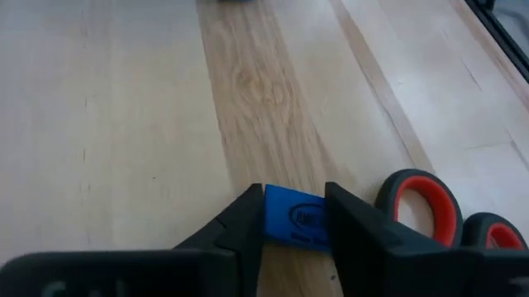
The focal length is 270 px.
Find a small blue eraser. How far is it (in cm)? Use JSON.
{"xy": [295, 224], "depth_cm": 10.8}
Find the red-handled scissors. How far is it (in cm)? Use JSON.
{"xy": [421, 205], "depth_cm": 13.6}
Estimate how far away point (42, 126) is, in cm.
10.3
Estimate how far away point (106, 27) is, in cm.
12.9
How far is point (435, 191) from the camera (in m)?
0.13
